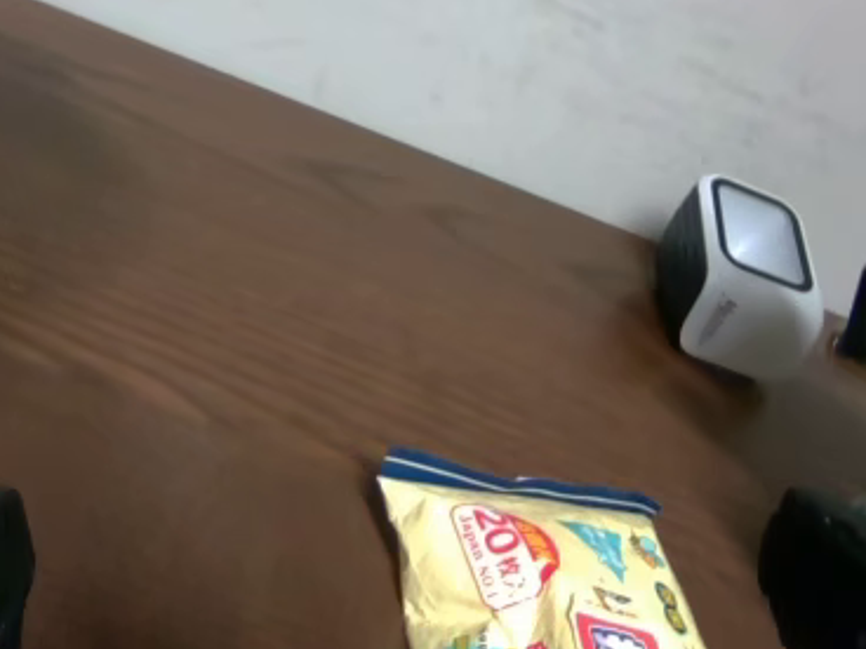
gripper to the yellow snack bag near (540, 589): go left or go right? Right.
Tool tip moves 20 centimetres along its heading. Still short of the yellow snack bag afterwards? (yes/no) No.
In the end effector's frame, where vertically is the yellow snack bag compared with the gripper's line of pointing? Roughly is fine. Spell it out. Down by fourteen centimetres.
